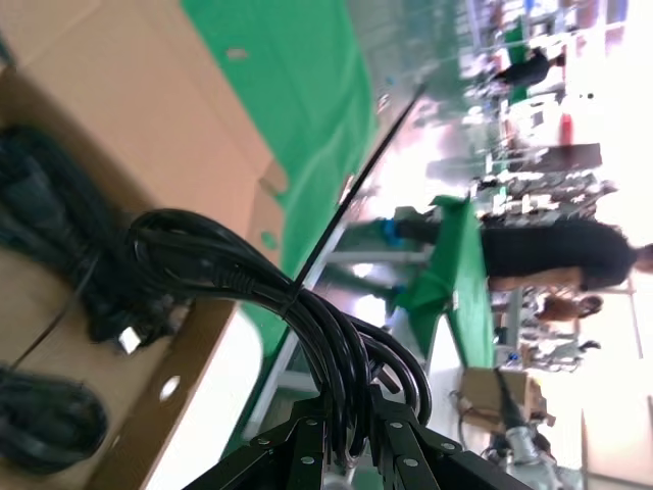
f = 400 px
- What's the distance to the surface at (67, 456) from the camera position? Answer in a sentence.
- The surface at (67, 456) sits 0.284 meters from the camera.
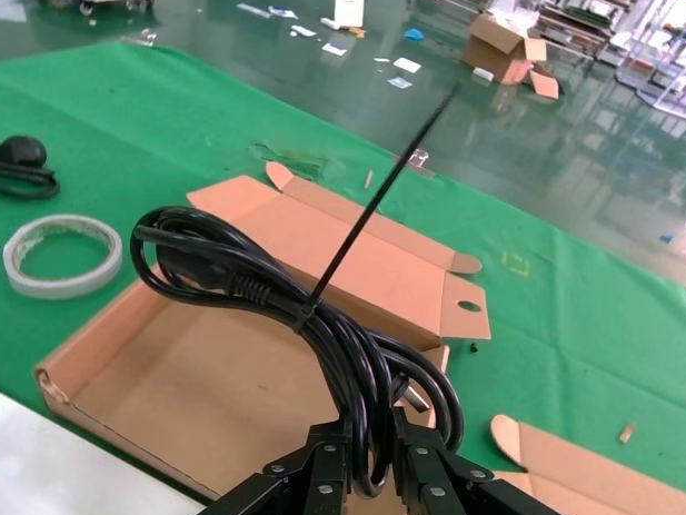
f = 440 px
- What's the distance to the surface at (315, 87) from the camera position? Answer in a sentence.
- The surface at (315, 87) sits 2.967 meters from the camera.
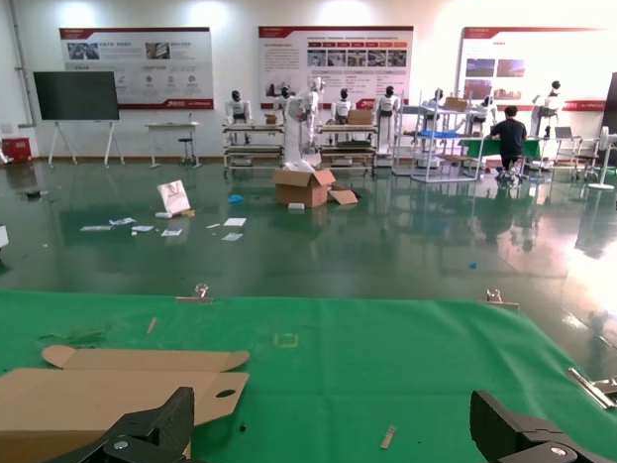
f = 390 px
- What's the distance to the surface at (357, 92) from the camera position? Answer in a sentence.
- The surface at (357, 92) sits 6.230 meters from the camera.
